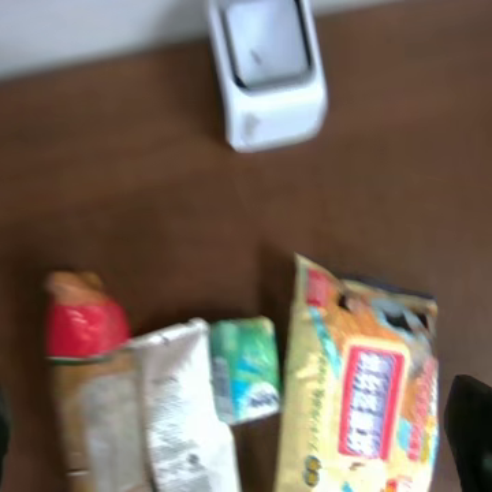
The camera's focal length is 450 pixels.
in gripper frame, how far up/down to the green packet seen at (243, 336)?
down 14.6 centimetres

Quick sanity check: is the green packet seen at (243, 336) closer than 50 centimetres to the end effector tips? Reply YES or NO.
YES

